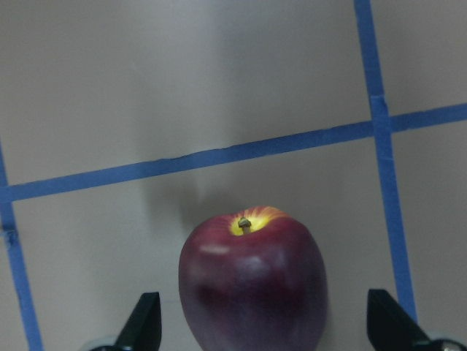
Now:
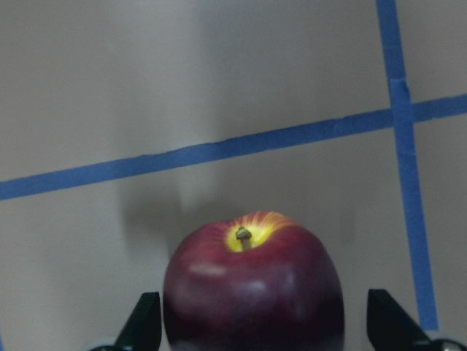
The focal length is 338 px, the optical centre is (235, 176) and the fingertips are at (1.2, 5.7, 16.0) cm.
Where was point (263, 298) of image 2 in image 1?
[259, 269]
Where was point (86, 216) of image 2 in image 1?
[115, 210]
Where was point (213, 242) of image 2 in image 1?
[219, 229]
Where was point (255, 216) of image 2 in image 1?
[255, 209]
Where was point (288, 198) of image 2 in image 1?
[284, 196]
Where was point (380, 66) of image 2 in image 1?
[362, 85]
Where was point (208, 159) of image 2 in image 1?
[216, 162]
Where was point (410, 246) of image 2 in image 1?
[389, 239]
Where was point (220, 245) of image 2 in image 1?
[225, 231]
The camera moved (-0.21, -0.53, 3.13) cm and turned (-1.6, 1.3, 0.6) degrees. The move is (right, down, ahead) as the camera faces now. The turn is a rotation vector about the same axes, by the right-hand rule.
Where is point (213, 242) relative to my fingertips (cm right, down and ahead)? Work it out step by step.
Same point in image 1: (219, 229)
Lens distortion: small
Corrected for the turn = (219, 229) rotated by (1.6, -1.3, -0.6) degrees = (212, 220)
Shift in y = 220 - 242 = -22 px
Pixels from centre = 220 - 176 = 44 px
Depth = (focal length * move down - pixels from centre * move ahead) / shift = (338 * (-0.53) - 44 * 3.13) / (-22) = (-179.14 - 137.72) / (-22) = -316.86 / (-22) = 14.4 cm
Right of the camera = (x - centre x) * depth / focal length = (213 - 235) * 14.4 / 338 = -0.9 cm
Down from the camera = (y - centre y) * depth / focal length = (242 - 176) * 14.4 / 338 = 2.8 cm
Offset = (right, down, depth) - fingertips = (-0.9, 2.8, 14.4) - (1.2, 5.7, 16.0) = (-2.1, -2.9, -1.6) cm
Between the fingers? no
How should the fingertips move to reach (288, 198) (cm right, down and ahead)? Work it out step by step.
Same point in image 1: (284, 196)
Lens distortion: small
Corrected for the turn = (284, 196) rotated by (1.6, -1.3, -0.6) degrees = (276, 186)
Shift in x = 276 - 288 = -12 px
Pixels from centre = 276 - 235 = 41 px
Depth = (focal length * move right - pixels from centre * move ahead) / shift = (338 * (-0.21) - 41 * 3.13) / (-12) = (-70.98 - 128.33) / (-12) = -199.31 / (-12) = 16.6 cm
Right of the camera = (x - centre x) * depth / focal length = (288 - 235) * 16.6 / 338 = 2.6 cm
Down from the camera = (y - centre y) * depth / focal length = (198 - 176) * 16.6 / 338 = 1.1 cm
Offset = (right, down, depth) - fingertips = (2.6, 1.1, 16.6) - (1.2, 5.7, 16.0) = (1.4, -4.6, 0.6) cm
Between the fingers? no
